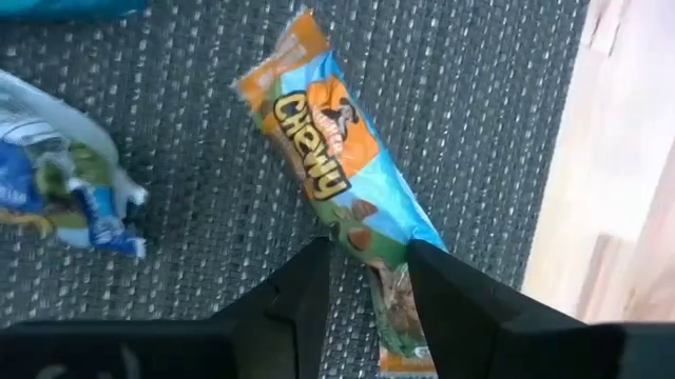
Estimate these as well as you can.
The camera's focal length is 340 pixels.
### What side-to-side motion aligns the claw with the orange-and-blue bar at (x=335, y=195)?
It's 0.012 m left.

